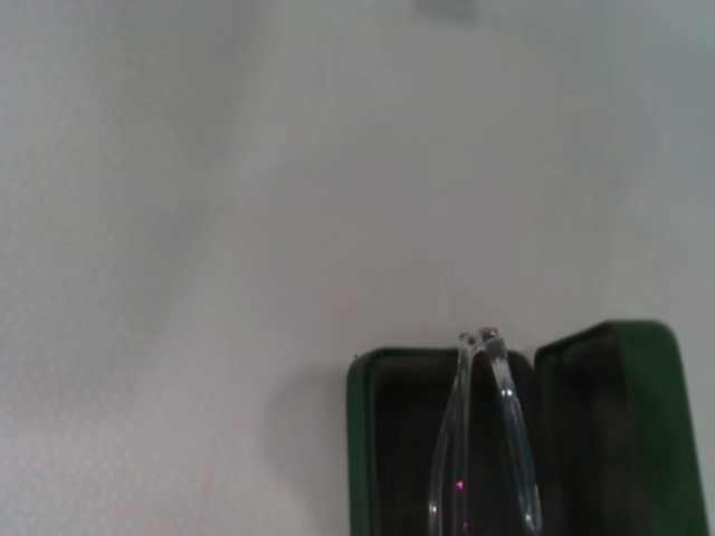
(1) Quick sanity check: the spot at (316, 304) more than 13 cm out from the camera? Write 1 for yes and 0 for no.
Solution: 1
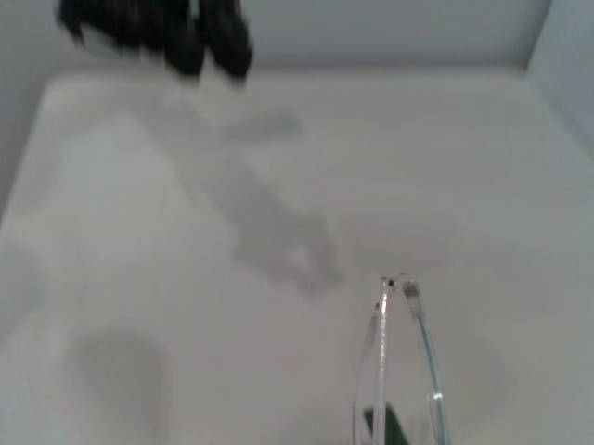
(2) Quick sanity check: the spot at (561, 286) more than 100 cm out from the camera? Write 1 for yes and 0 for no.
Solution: 0
